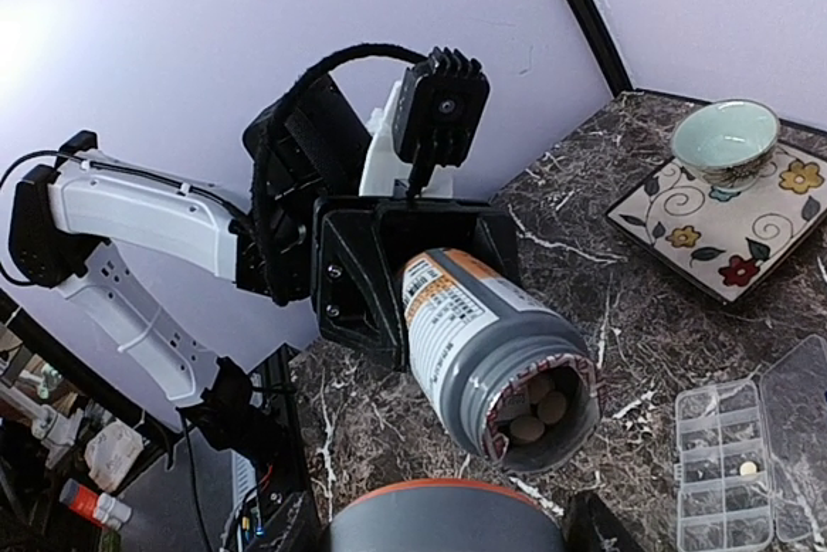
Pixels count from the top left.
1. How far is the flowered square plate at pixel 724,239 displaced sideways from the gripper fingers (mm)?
272 mm right
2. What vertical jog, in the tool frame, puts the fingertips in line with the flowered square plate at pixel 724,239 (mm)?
62 mm down
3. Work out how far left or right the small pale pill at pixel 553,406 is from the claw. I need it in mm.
35 mm right
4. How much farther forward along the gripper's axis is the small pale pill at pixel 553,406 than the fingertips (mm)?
About 50 mm
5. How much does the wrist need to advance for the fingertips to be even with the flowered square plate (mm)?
About 327 mm
